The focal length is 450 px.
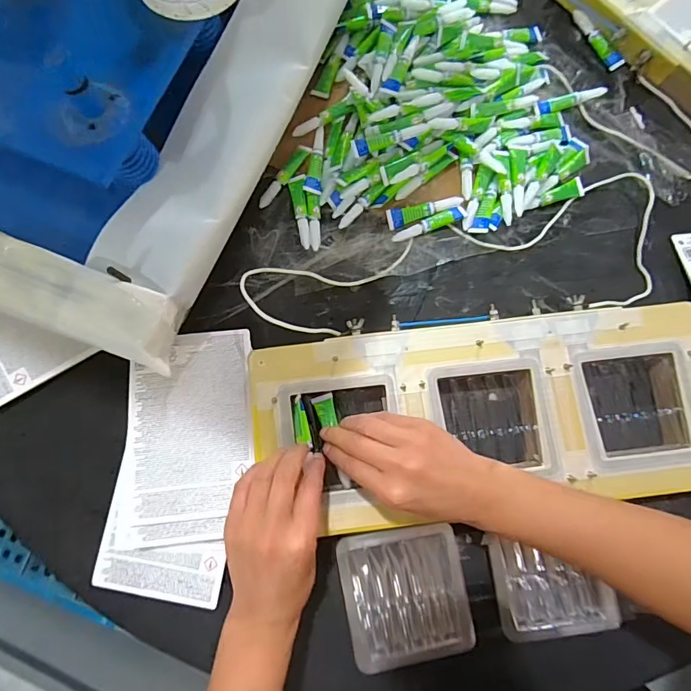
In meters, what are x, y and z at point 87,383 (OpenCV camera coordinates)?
(-0.249, 0.035, 0.432)

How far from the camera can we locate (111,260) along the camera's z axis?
1.205ft

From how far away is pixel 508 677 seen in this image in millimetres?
424

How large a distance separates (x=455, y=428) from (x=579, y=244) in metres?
0.248

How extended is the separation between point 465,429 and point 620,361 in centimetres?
16.2

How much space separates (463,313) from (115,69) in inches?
14.80

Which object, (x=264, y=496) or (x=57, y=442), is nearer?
(x=264, y=496)

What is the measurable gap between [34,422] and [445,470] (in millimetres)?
385

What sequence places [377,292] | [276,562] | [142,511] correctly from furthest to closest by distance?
[377,292] → [142,511] → [276,562]

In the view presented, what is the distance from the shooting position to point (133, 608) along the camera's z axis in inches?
16.60

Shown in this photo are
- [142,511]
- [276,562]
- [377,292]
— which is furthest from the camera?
[377,292]

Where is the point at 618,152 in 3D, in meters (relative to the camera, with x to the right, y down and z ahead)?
(0.299, -0.213, 0.496)

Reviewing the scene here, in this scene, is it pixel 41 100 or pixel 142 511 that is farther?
pixel 142 511

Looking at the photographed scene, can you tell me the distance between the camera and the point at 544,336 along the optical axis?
1.415 ft

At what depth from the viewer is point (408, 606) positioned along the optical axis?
1.367 feet

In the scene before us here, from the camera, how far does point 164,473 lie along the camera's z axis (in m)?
0.409

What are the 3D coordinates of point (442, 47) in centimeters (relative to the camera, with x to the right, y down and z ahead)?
(10.9, -33.9, 49.8)

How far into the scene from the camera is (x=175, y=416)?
0.420 meters

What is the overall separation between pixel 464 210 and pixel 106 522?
0.463m

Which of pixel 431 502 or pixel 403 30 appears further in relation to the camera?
pixel 403 30

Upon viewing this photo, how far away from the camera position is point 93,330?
381 millimetres

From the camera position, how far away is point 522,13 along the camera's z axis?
1.799 feet

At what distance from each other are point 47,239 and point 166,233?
0.097m
